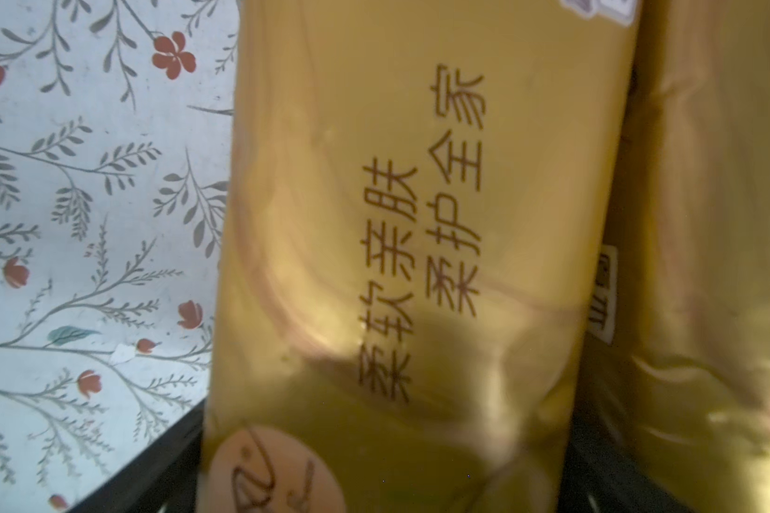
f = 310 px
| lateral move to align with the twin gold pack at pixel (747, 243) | 2.6 in to the right. |
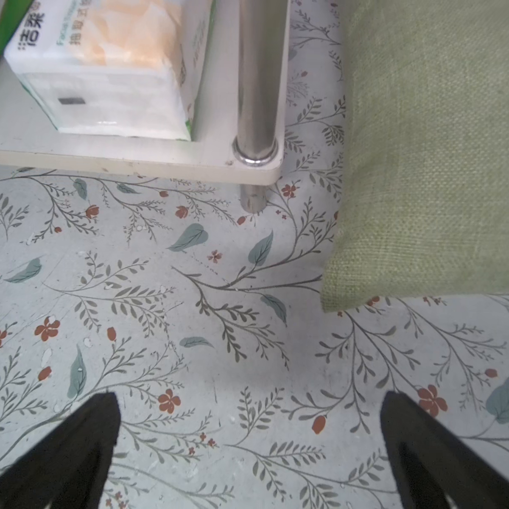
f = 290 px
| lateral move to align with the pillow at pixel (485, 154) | 4.5 in to the right. |
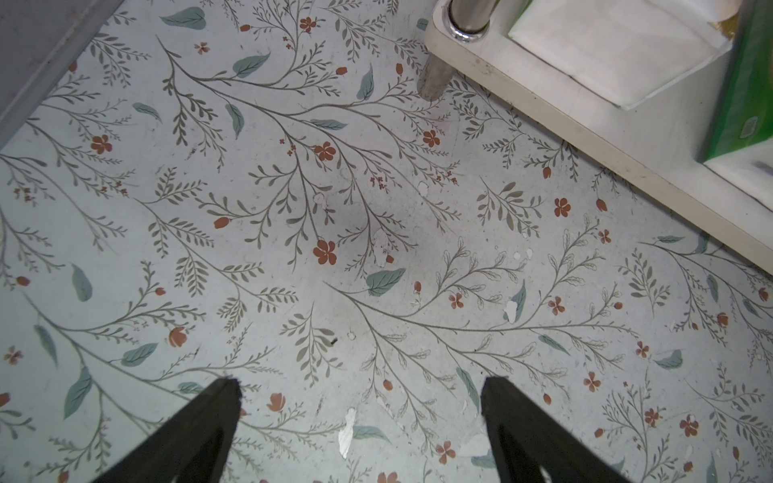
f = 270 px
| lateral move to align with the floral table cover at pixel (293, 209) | 2.3 in to the left. |
